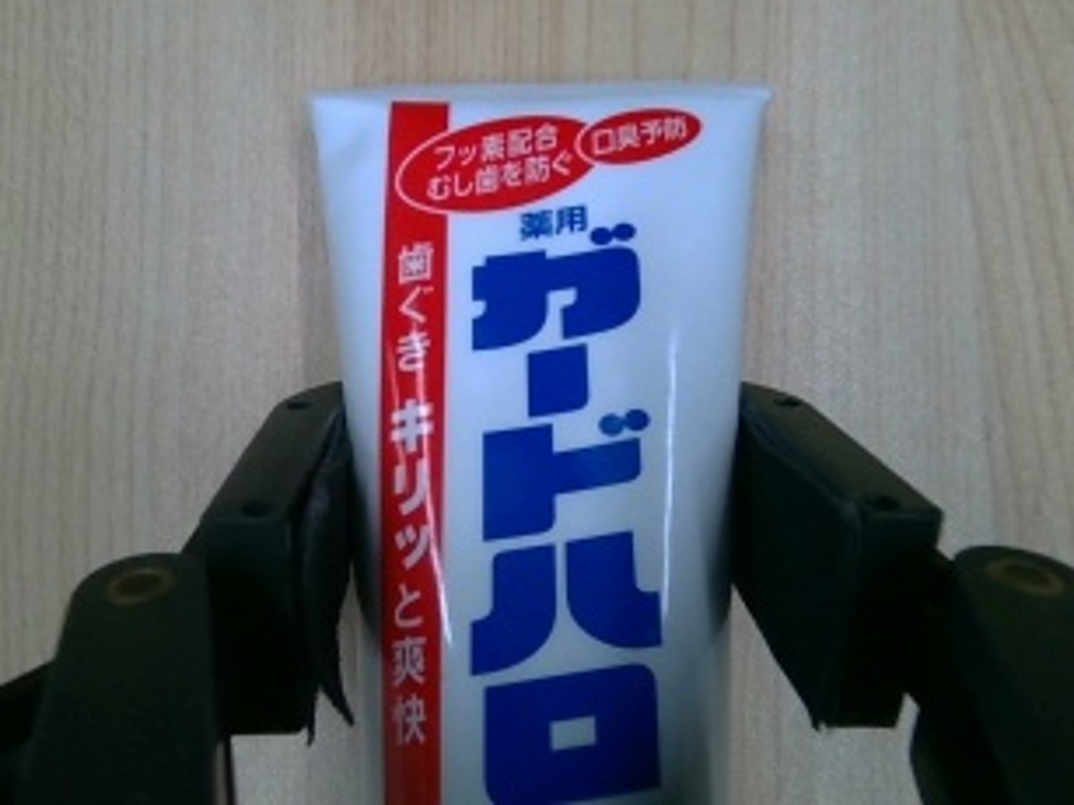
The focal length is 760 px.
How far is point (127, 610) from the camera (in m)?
0.061
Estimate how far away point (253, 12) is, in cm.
11.4
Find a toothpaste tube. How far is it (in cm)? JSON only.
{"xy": [540, 201], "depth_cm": 9.1}
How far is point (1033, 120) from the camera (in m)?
0.112
